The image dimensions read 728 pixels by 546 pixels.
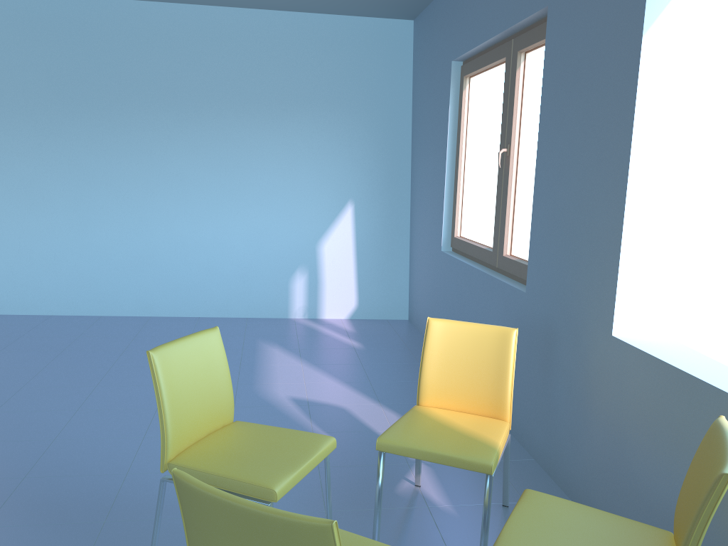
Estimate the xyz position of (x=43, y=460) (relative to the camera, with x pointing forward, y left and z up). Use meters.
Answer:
(2.64, 1.35, -0.79)

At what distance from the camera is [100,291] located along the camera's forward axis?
16.7ft

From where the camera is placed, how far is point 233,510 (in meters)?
1.06

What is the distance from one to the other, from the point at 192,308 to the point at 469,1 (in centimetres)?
314

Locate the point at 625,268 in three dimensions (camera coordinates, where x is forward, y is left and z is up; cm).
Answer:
(216, -90, 2)

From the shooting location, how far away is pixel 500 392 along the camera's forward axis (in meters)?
2.28

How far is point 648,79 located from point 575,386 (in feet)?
3.76

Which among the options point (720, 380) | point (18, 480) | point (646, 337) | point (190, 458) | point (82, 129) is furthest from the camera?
point (82, 129)

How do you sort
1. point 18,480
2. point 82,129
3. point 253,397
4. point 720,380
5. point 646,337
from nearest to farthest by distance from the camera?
point 720,380 → point 646,337 → point 18,480 → point 253,397 → point 82,129

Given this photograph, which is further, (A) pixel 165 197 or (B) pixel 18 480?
(A) pixel 165 197

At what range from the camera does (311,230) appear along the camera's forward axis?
5224mm

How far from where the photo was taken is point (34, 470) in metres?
2.55

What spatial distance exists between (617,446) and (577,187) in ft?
3.19

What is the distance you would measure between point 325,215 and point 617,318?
3.34 m

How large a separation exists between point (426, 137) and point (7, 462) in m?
3.45

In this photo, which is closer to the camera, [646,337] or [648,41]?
[648,41]

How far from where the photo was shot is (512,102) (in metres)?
3.25

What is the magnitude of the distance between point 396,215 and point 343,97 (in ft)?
3.50

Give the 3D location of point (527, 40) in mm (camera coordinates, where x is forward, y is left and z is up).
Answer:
(3078, -797, 1137)

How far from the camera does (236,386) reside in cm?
361

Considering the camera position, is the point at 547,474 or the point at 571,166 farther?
the point at 547,474

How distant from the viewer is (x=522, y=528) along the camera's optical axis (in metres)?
1.58

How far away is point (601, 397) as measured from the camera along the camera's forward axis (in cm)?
225
